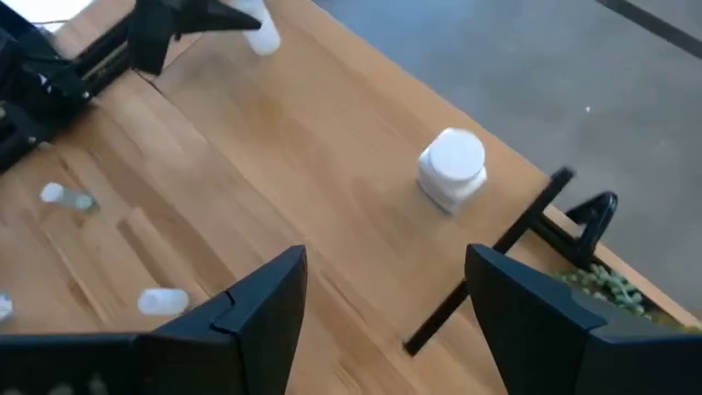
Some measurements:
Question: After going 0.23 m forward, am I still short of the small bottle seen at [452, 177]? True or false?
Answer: false

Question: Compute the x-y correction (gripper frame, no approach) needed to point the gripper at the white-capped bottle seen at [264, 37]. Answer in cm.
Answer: left by 11.2 cm / up by 8.4 cm

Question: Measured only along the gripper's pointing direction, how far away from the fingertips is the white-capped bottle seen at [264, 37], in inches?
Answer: roughly 12.8 in

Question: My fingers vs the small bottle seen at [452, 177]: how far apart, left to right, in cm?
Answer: right by 5.6 cm

